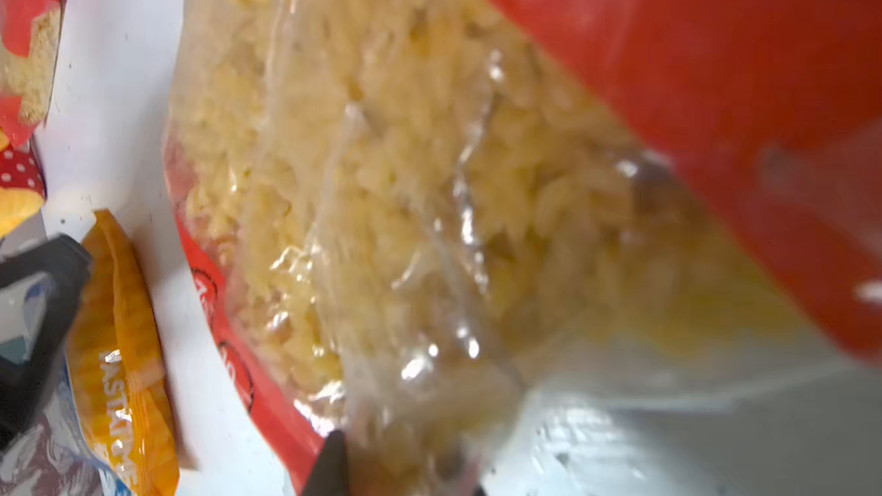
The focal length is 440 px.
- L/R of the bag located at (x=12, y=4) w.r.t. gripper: Left
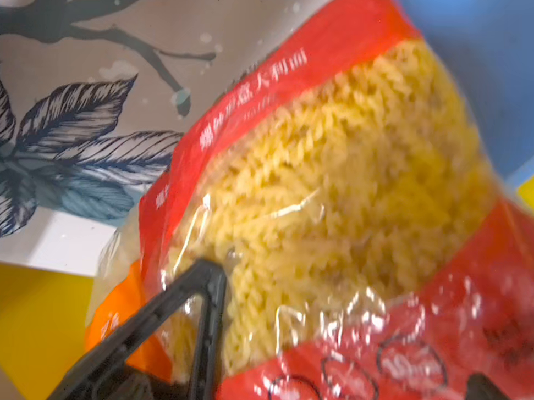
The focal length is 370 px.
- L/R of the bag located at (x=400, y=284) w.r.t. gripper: Right
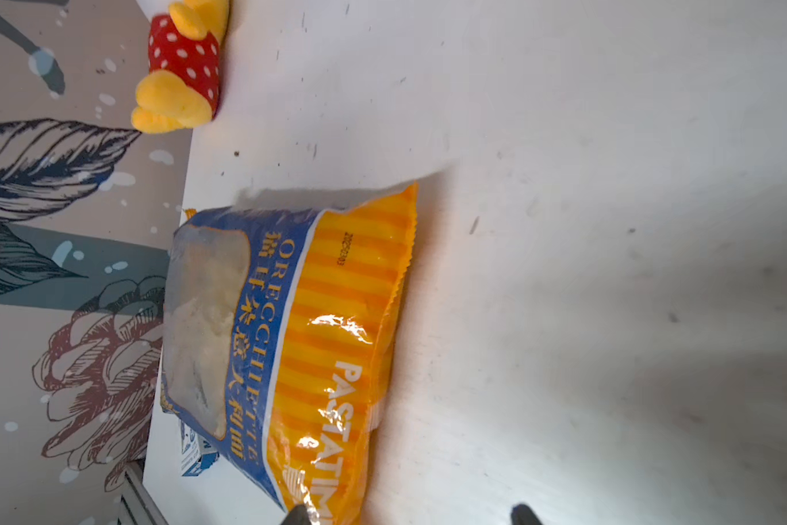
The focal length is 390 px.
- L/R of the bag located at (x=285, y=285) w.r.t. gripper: Left
